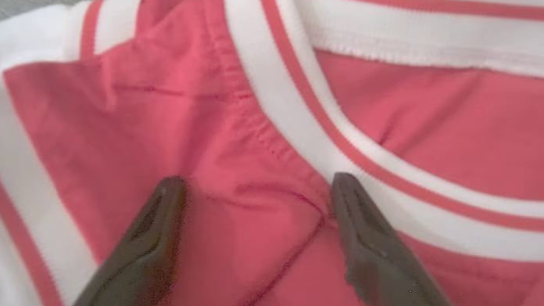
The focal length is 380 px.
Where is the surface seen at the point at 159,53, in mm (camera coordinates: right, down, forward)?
(-30, -26, 101)

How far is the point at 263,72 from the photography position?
101 millimetres

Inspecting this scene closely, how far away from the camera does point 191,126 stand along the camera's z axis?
102 millimetres

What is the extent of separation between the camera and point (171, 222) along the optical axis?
8.5 centimetres

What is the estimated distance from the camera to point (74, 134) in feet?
0.315

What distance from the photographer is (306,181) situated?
101mm

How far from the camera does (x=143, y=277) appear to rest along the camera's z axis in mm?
73

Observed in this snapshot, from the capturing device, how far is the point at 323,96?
10.3 cm

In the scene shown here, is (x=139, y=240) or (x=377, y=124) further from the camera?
(x=377, y=124)

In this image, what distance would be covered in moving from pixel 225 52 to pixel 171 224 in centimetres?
4.6

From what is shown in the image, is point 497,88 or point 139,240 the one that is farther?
point 497,88

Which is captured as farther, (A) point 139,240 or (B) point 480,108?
(B) point 480,108

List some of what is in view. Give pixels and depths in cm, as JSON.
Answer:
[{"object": "white-and-red striped collar", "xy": [295, 105], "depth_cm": 10.3}]

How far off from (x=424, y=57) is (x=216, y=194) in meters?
0.067

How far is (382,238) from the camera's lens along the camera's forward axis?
3.19 inches

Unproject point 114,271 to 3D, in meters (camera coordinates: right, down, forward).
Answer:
(-0.030, 0.023, 0.072)

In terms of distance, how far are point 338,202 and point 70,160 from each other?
0.223 ft

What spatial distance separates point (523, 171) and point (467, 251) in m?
0.024
